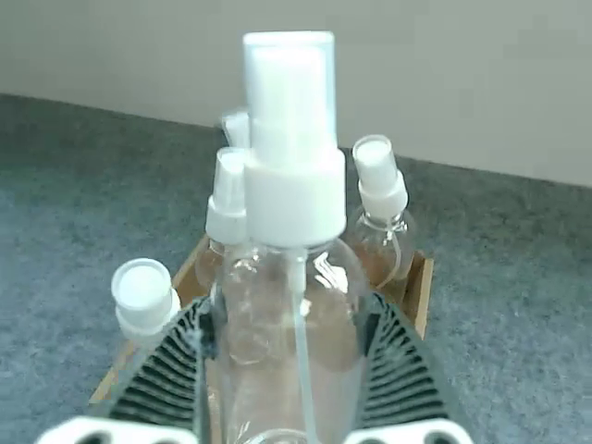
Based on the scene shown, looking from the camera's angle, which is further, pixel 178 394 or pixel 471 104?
pixel 471 104

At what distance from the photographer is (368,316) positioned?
109 mm

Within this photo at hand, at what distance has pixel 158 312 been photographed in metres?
0.140

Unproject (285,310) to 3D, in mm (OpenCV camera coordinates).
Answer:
(-5, 21, 100)

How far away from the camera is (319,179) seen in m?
0.087

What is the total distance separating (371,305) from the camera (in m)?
0.112

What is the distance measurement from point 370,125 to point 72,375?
0.319m

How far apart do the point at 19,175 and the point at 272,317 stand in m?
0.414

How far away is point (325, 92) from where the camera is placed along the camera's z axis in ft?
0.271

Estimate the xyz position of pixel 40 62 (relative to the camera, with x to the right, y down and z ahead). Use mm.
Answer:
(-308, -185, 482)

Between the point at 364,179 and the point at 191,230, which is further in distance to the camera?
the point at 191,230

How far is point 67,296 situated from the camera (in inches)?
11.93

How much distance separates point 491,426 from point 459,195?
0.202 meters

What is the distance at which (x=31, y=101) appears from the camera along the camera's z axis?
0.513 meters

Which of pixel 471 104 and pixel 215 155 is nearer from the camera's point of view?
pixel 471 104

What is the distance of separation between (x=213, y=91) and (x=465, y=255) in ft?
0.977

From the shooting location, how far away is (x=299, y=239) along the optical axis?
0.299 ft
